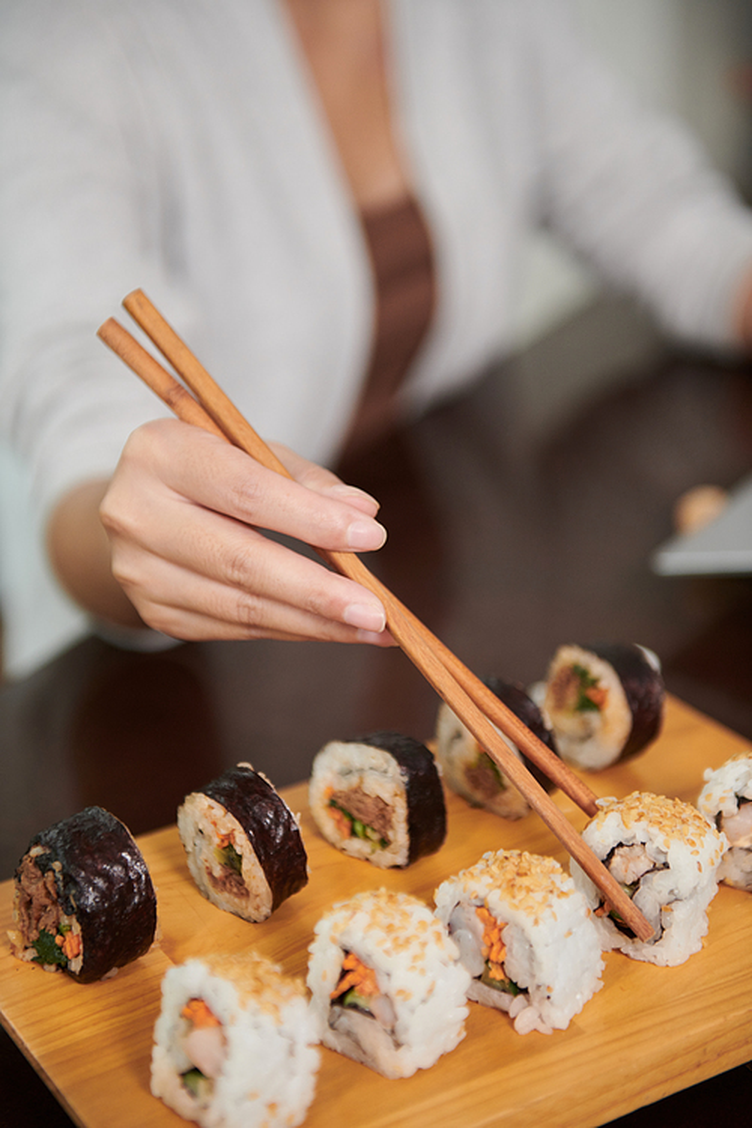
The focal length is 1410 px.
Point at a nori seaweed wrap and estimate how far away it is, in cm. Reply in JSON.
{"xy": [83, 898], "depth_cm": 35.6}
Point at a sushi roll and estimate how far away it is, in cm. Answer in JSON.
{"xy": [387, 982], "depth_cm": 34.1}
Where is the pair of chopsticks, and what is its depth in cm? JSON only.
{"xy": [396, 611], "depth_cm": 36.4}
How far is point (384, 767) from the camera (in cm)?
40.4
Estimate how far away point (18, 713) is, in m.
0.494
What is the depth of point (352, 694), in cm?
50.3
